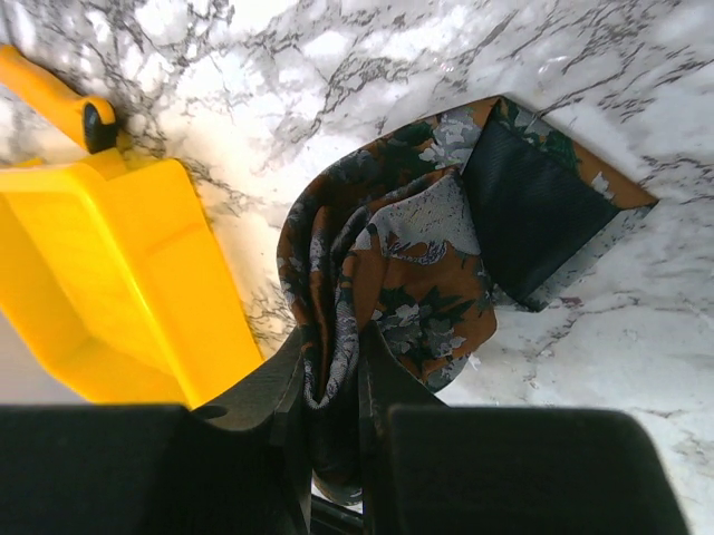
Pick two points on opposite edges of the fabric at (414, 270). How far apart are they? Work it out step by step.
Actual size ~ 8.4 cm
Opposite edges: (319, 176), (484, 340)
Size in pixels = sqrt((484 - 319)**2 + (340 - 176)**2) = 233 px
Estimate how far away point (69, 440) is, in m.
0.032
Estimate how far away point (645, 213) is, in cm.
12.9
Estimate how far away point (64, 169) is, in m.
0.199
